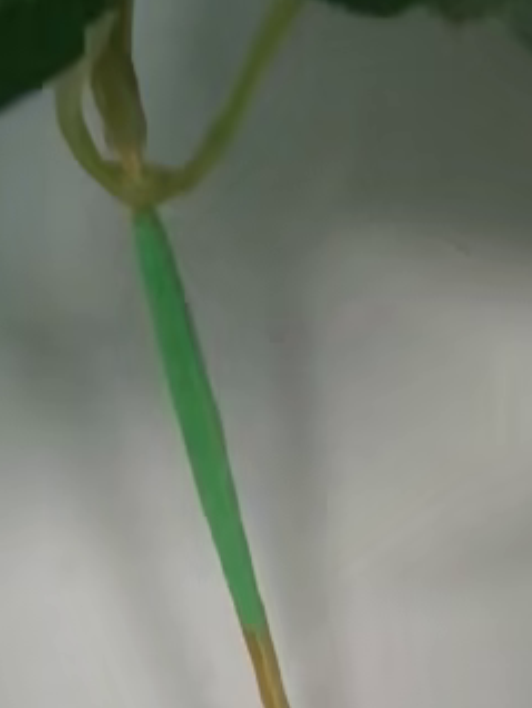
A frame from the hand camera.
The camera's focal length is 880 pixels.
Query: Distance of point (484, 217) from the lens in mm? Roughly is fine.
Result: 106
Query: Next, the distance between point (501, 270) and point (421, 655). Give it in mm. Roughly is fine.
Result: 48
Query: Range to point (501, 270) in mm? Roughly is fine.
Result: 106
Query: What's the z-distance of point (116, 395) from the camera in mm? Roughly is fine.
Result: 106
Query: Checking: how far is point (488, 453) from point (116, 395) in mm? Roughly is fine.
Result: 46
Query: What's the depth to point (332, 430) in mm? Roughly is fine.
Result: 106
Query: How far from the camera would you say point (488, 453) is in mm? Roughly is fine.
Result: 106
